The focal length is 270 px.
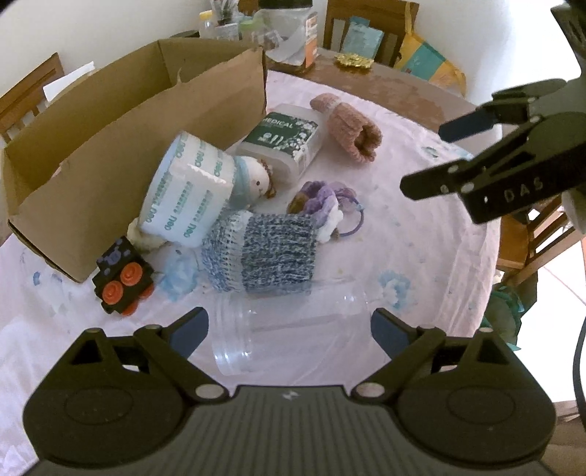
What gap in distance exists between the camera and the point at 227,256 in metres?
0.172

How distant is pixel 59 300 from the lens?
0.639ft

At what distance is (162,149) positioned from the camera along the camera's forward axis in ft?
0.700

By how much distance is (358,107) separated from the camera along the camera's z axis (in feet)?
1.109

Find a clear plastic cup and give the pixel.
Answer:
[278, 330]

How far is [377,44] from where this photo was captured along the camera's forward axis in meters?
0.708

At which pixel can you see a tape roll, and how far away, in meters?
(187, 187), 0.164 meters

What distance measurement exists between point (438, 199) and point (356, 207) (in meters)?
0.093

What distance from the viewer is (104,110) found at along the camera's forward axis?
0.298 m

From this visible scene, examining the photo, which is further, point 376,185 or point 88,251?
point 376,185

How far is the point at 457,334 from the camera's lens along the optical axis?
0.177 m

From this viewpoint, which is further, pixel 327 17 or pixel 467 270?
pixel 327 17

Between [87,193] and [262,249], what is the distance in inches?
5.85

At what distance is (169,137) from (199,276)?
125mm

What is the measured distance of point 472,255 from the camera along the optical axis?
213mm

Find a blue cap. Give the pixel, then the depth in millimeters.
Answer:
[253,179], 217 millimeters

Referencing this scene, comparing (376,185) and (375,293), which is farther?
(376,185)

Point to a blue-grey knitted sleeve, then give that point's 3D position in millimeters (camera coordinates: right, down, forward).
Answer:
[271, 253], at (-12, 4, 174)

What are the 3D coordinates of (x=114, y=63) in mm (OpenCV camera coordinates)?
(-252, -263, 264)

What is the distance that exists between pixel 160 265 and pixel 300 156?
6.10 inches

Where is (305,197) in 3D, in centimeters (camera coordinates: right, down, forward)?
(1.1, -3.6, 20.4)
